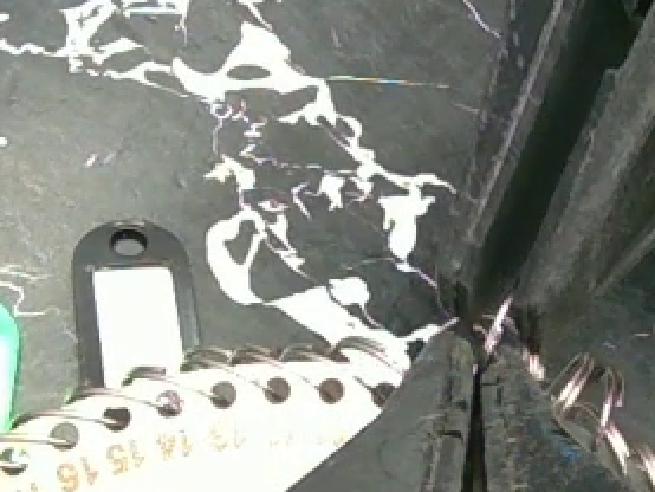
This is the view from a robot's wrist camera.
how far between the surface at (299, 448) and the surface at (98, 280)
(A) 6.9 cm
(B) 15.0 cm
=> (A) 6.9 cm
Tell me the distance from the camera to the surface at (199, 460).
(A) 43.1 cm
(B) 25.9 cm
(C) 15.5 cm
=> (C) 15.5 cm
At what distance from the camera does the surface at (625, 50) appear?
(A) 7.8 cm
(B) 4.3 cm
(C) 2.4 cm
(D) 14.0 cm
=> (D) 14.0 cm
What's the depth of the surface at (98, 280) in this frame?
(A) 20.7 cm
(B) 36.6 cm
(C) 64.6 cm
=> (A) 20.7 cm
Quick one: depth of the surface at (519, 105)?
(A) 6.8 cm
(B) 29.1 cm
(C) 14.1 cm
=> (C) 14.1 cm
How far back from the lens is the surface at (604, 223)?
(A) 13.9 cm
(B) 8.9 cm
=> (A) 13.9 cm
